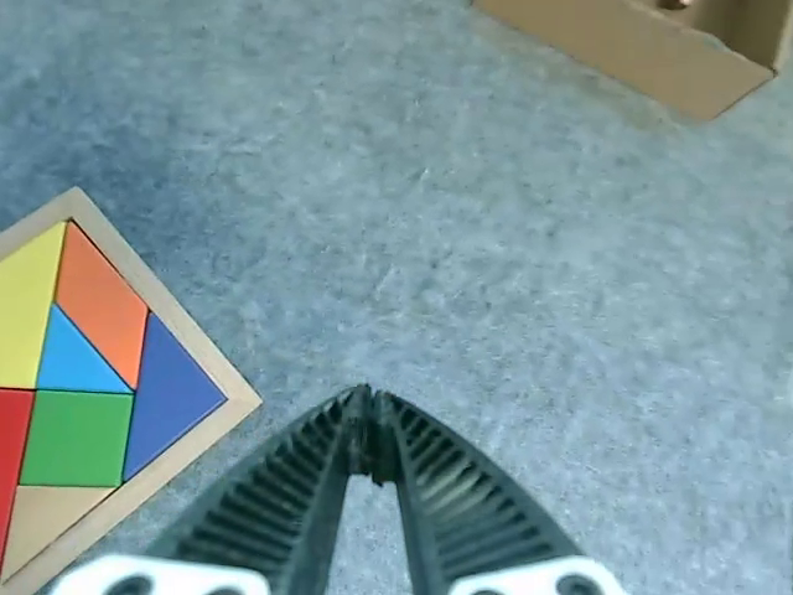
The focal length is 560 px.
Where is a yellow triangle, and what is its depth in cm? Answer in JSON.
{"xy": [29, 272], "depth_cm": 22.3}
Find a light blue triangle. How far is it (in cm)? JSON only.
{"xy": [72, 366], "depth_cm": 21.9}
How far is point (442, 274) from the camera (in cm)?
26.7
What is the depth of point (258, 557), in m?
0.079
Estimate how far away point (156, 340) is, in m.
0.228
